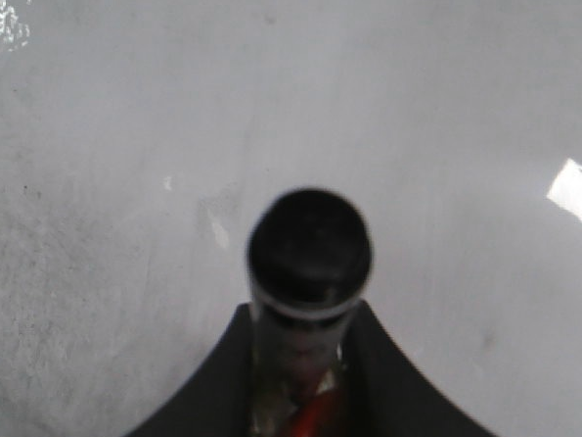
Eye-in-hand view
The distance from the camera to the spot at (275, 49) comes out to 23 cm.
The spot at (158, 312) has a depth from the camera of 21 cm.
The estimated distance from the spot at (275, 49) to the spot at (169, 138) is 7 cm.
The distance from the camera to the spot at (286, 69) is 22 cm.
Taking depth into account, the spot at (157, 397) and the spot at (553, 7) are 23 cm apart.
